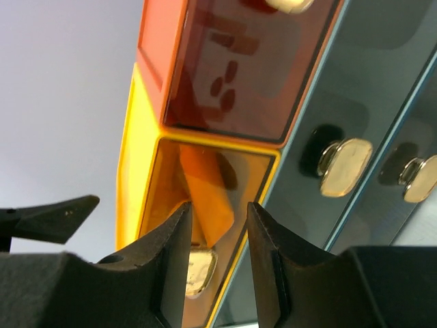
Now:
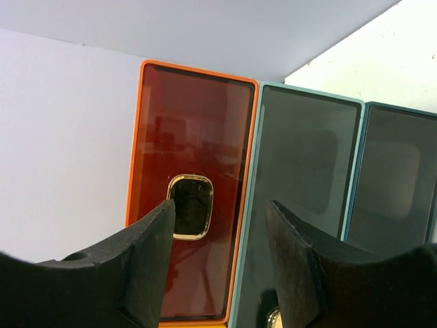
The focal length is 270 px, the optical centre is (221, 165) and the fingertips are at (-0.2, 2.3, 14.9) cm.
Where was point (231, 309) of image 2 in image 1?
[290, 135]
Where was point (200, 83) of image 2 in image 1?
out of view
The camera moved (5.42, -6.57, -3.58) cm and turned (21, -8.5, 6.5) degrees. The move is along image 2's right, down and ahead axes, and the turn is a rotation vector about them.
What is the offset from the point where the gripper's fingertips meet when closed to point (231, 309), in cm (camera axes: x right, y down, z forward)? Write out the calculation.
Match in image 1: (290, 135)
Lens distortion: small
Without the rotation = (290, 135) rotated by (-21, 8.5, -6.5) degrees = (339, 226)
Disparity in x = 339 - 231 = 108 px
Pixels from centre = 339 - 221 = 118 px
Depth = (focal length · move right - pixels from centre · move ahead) / disparity = (270 · 5.42 - 118 · (-3.58)) / 108 = (1463.4 - (-422.44)) / 108 = 1885.84 / 108 = 17.5 cm
Right of the camera = (x - centre x) · depth / focal length = (231 - 221) · 17.5 / 270 = 0.6 cm
Down from the camera = (y - centre y) · depth / focal length = (309 - 165) · 17.5 / 270 = 9.3 cm
From the fingertips = (right, down, depth) - fingertips = (0.6, 9.3, 17.5) - (-0.2, 2.3, 14.9) = (0.8, 7.0, 2.6) cm
Between the fingers? no
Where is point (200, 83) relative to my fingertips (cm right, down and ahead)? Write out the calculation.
Match in image 1: out of view, so can't triangulate
Depth ≈ 15.2 cm
Right of the camera = (x - centre x) · depth / focal length = (200 - 221) · 15.2 / 270 = -1.2 cm
Down from the camera = (y - centre y) · depth / focal length = (83 - 165) · 15.2 / 270 = -4.6 cm
From the fingertips = (right, down, depth) - fingertips = (-1.2, -4.6, 15.2) - (-0.2, 2.3, 14.9) = (-1.0, -6.9, 0.3) cm
Between the fingers? no
